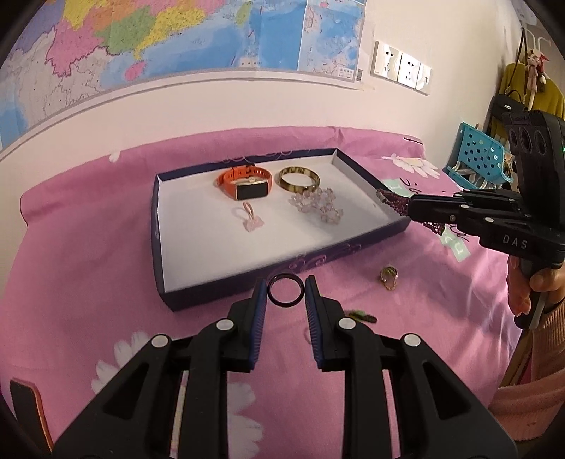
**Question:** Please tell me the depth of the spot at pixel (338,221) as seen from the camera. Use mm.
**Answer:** 262 mm

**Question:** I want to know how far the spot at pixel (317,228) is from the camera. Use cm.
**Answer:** 25.1 cm

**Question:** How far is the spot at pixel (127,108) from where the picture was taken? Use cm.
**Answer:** 24.1 cm

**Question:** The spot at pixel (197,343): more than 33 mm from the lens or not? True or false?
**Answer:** true

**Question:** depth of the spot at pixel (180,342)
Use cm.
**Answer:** 7.1 cm

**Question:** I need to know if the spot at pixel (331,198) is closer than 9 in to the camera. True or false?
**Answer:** false

